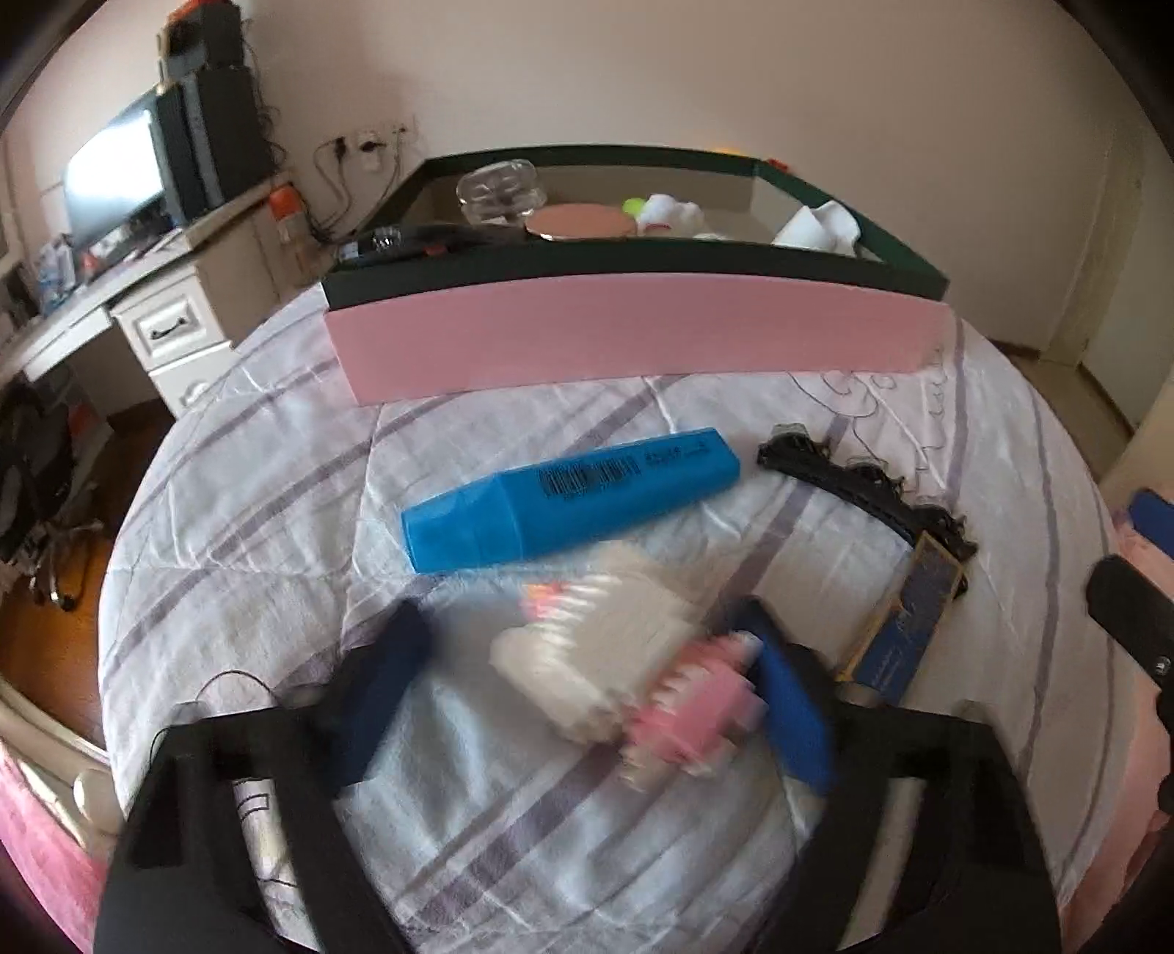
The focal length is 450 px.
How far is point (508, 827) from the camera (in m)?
0.08
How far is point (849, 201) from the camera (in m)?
1.08
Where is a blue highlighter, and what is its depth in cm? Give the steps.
Location: (573, 496)
Endpoints: (562, 458), (581, 545)
Apparent span = √((581 - 562)² + (545 - 458)²) = 89 px
Physical span ≈ 2.5 cm
Distance from the camera = focal length × physical span / apparent span = 450 × 2.5 / 89 = 12.6 cm
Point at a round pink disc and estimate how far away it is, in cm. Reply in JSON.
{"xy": [580, 221], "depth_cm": 15.3}
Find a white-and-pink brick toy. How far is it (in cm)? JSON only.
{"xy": [588, 661], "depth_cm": 8.3}
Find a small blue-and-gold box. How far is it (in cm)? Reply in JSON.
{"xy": [910, 624], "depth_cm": 9.2}
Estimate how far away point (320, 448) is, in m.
0.15
